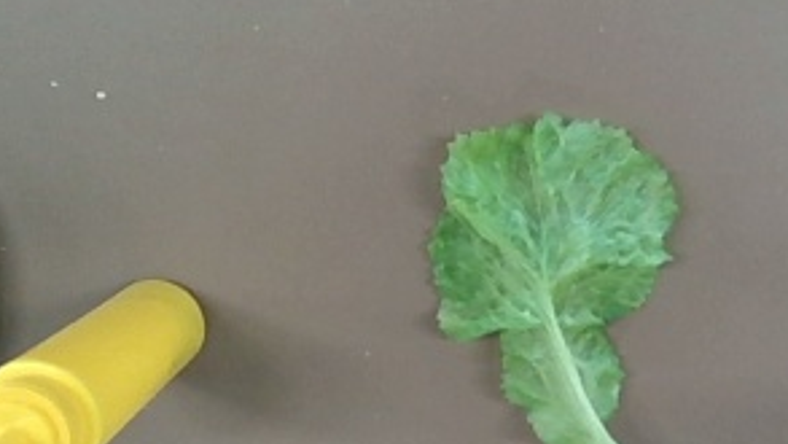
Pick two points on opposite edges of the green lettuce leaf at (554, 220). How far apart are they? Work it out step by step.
Actual size: about 14.0 cm
Edges: (516, 406), (575, 119)
Size in the image = sqrt((575 - 516)^2 + (406 - 119)^2) = 293 px
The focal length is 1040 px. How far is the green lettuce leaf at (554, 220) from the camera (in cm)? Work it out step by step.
Distance = focal length * actual size / size in the image = 1040 * 14.0 / 293 = 49.7 cm
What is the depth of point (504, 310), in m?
0.493
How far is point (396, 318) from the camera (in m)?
0.516
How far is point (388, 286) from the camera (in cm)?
51.2
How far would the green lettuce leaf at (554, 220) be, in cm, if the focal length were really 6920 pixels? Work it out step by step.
Distance = focal length * actual size / size in the image = 6920 * 14.0 / 293 = 330.6 cm
